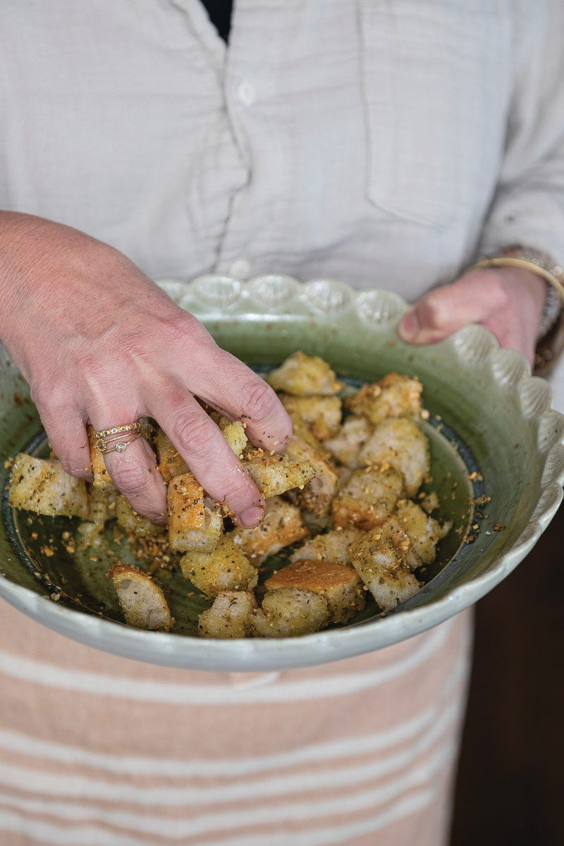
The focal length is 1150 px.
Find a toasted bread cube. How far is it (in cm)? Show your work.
Position in the image: (323, 584)
Edge pixels: (278, 570), (364, 600)
Apparent span = sqrt((364 - 278)^2 + (600 - 570)^2) = 91 px
True span ≈ 4.6 cm
Depth = focal length * true span / apparent span = 1150 * 4.6 / 91 = 58.1 cm
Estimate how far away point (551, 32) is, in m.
0.753
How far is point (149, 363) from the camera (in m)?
0.576
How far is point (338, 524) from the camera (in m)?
0.638
